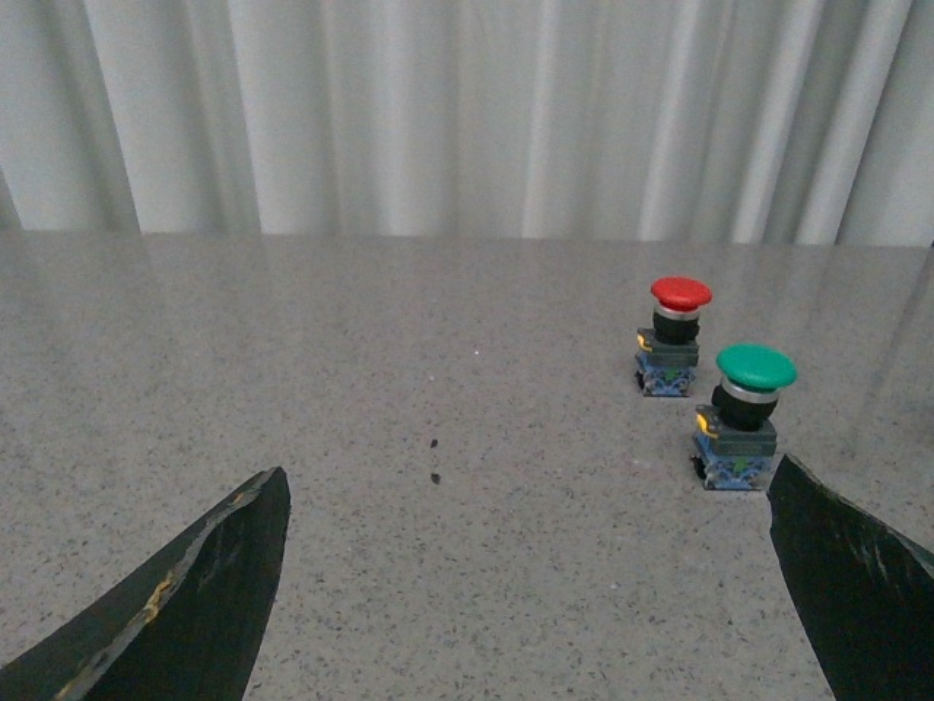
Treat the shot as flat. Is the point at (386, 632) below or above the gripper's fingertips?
In the shot, the point at (386, 632) is below the gripper's fingertips.
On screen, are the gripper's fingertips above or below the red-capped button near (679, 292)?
The gripper's fingertips appear below the red-capped button near (679, 292) in the photo.
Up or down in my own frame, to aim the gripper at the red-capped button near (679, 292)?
In the gripper frame, pointing straight at the red-capped button near (679, 292) requires the gripper to move down.
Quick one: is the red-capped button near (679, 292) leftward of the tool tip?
no
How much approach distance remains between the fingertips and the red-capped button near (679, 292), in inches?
Approximately 10.3 in.
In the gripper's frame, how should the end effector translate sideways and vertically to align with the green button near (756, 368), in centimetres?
The in-plane displacement from the gripper axis to the green button near (756, 368) amounts to 13.7 cm to the right and 8.0 cm down.
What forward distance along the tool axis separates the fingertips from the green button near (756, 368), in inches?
Close to 6.7 in.
